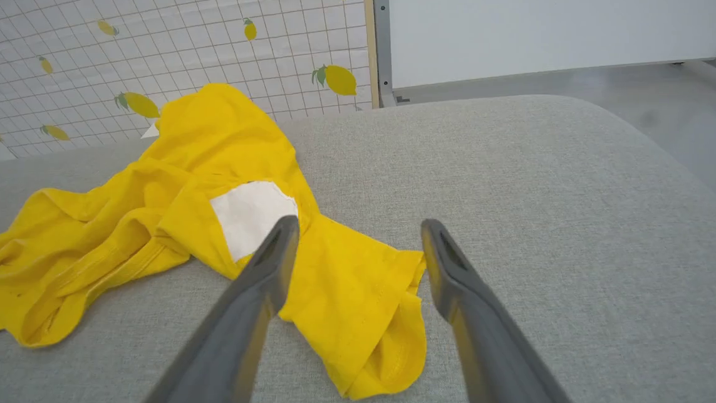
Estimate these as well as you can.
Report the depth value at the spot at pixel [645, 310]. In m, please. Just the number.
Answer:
0.192
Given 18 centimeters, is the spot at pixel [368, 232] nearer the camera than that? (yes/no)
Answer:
no
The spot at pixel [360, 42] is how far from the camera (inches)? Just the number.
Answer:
30.4
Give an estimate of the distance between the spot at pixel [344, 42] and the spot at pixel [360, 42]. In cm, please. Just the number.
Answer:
3.9
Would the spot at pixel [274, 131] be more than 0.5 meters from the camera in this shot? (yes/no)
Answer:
no
